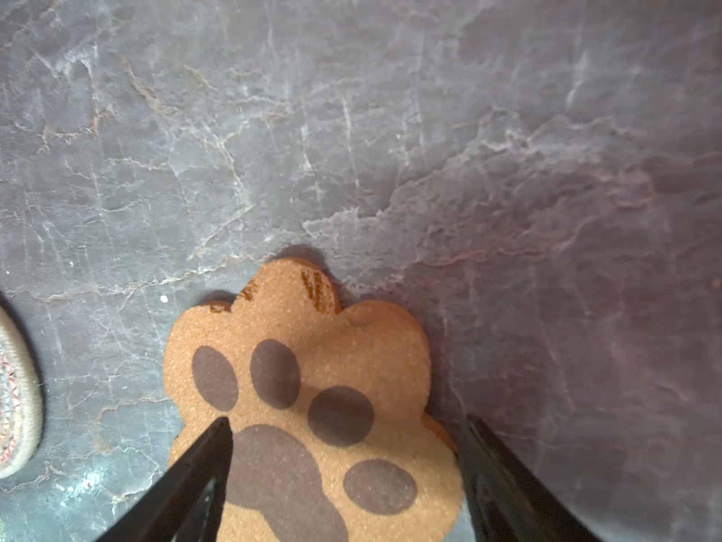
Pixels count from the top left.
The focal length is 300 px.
> Please report the distance between the lens and point (94, 59). Report lengths in millimeters. Tell me briefly.
Its depth is about 113 millimeters.
> Is point (682, 119) more distant from the camera than 57 millimeters? Return a boolean.
True
> Can you tell how far point (499, 141) is from the camera in millimeters? Tell me briefly.
88 millimeters from the camera.
> How much more distant than point (181, 128) is point (46, 472) in millimeters? Tell me briefly.
Point (46, 472) is 47 millimeters farther back.
